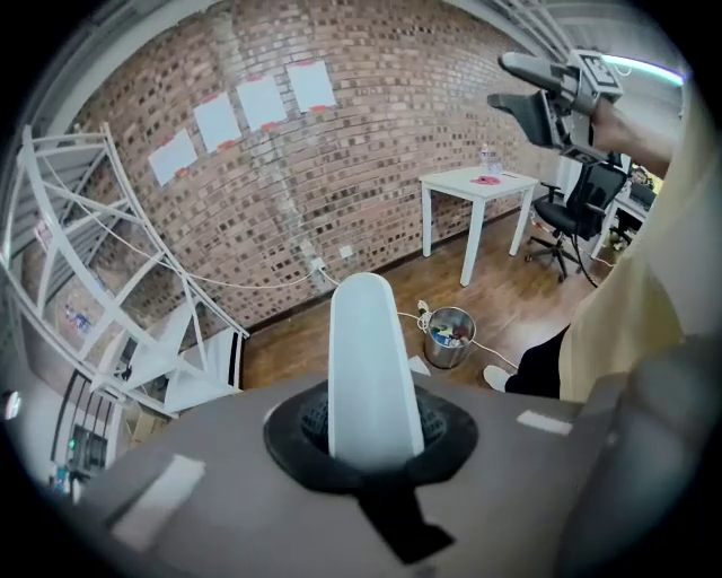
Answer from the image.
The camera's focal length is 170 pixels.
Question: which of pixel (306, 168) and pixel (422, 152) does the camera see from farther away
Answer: Pixel (422, 152)

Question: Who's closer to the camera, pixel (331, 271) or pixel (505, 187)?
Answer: Pixel (505, 187)

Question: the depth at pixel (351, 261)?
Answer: 139.0 cm

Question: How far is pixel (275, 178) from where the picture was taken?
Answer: 84.2 cm

